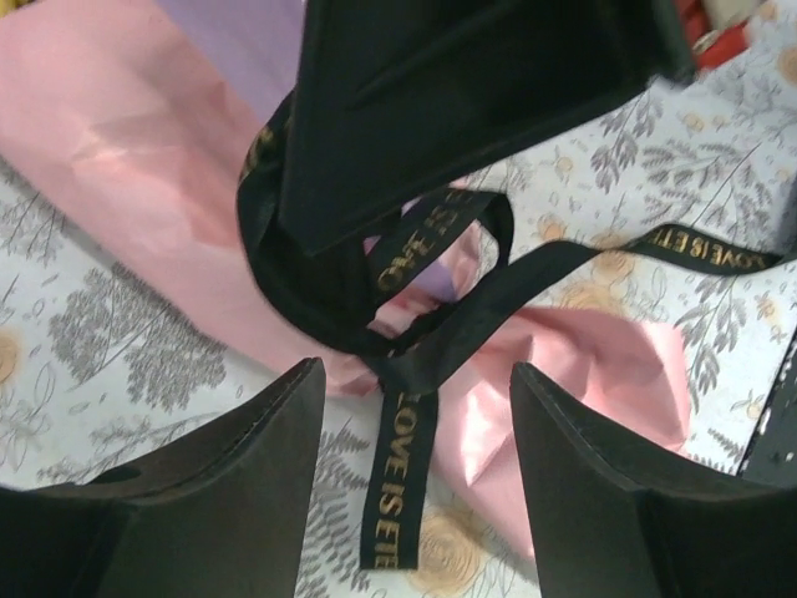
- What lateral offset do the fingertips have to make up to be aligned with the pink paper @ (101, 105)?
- left: 13.7cm
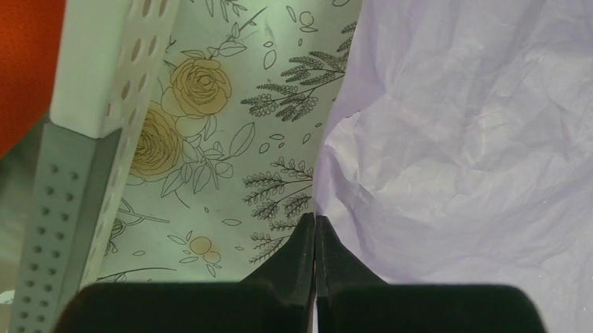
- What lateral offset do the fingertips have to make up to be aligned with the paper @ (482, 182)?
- right: 8.9cm
